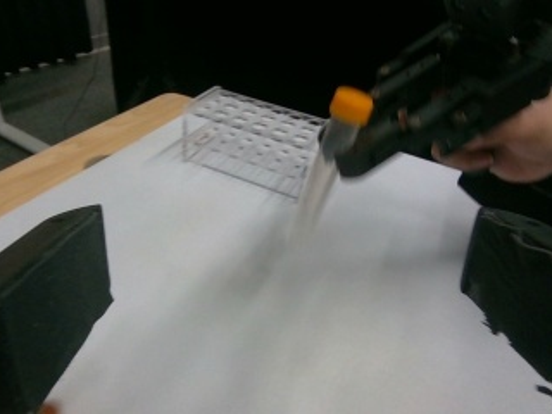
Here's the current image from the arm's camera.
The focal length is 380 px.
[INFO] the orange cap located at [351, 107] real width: 2.1 cm
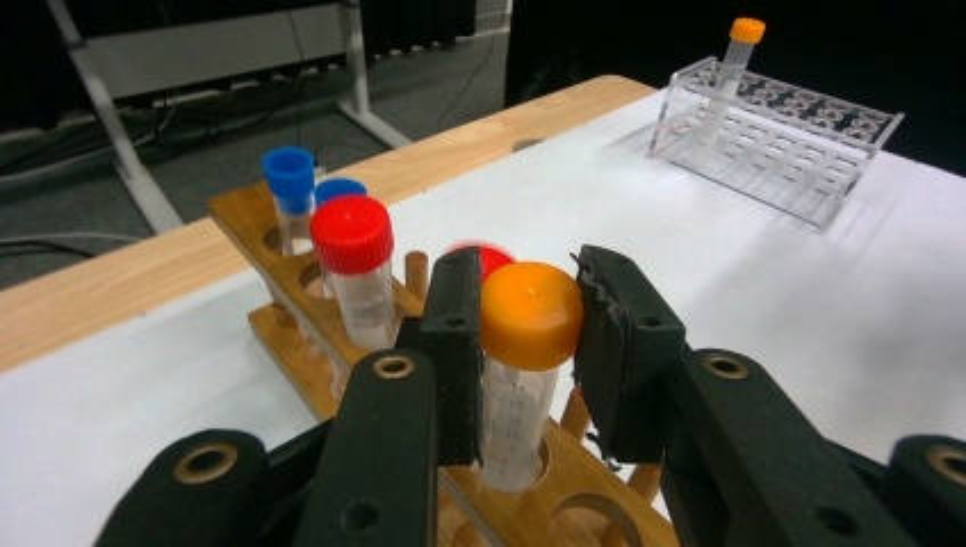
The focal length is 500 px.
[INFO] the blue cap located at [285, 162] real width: 1.5 cm
